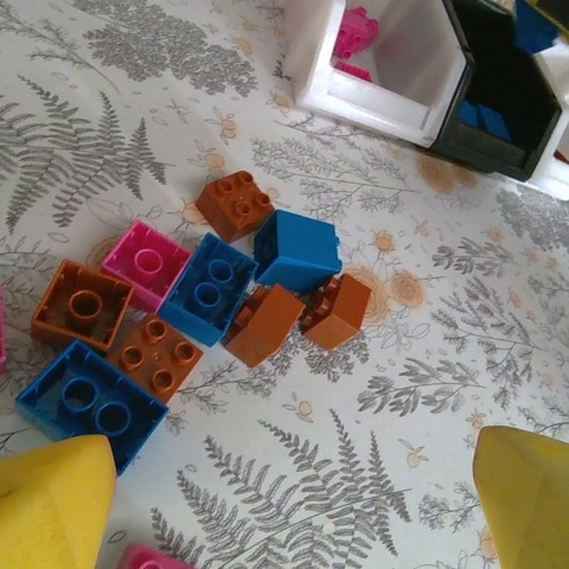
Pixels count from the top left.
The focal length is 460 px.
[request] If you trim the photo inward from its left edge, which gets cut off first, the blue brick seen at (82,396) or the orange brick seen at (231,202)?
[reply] the blue brick
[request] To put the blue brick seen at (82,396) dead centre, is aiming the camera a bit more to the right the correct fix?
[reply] no
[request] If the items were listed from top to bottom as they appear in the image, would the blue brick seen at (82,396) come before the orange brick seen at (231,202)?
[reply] no
